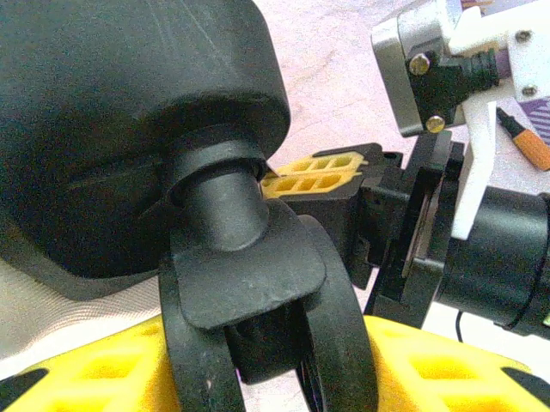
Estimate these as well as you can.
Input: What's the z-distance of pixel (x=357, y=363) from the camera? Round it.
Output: 3 inches
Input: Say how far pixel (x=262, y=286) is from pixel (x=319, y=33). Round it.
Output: 16 inches
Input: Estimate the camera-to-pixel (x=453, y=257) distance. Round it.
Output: 5 inches
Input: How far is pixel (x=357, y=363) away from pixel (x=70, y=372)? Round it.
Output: 2 inches
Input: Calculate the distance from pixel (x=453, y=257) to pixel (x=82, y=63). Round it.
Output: 5 inches
